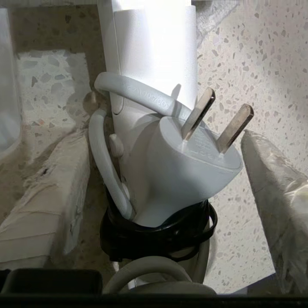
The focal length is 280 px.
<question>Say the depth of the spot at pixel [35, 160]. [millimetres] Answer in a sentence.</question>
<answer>The camera sees the spot at pixel [35, 160] at a depth of 123 millimetres.</answer>
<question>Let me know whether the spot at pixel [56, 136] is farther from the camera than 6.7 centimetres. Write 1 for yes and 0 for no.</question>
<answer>1</answer>
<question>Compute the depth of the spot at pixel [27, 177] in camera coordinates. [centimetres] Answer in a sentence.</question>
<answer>The spot at pixel [27, 177] has a depth from the camera of 12.3 centimetres.</answer>
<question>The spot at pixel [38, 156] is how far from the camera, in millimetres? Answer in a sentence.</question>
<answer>The spot at pixel [38, 156] sits 124 millimetres from the camera.</answer>
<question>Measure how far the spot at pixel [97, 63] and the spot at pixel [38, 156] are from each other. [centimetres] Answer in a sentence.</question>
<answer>The spot at pixel [97, 63] and the spot at pixel [38, 156] sit about 5.0 centimetres from each other.</answer>
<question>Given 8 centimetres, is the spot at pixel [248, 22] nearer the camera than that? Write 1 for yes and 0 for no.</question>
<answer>0</answer>
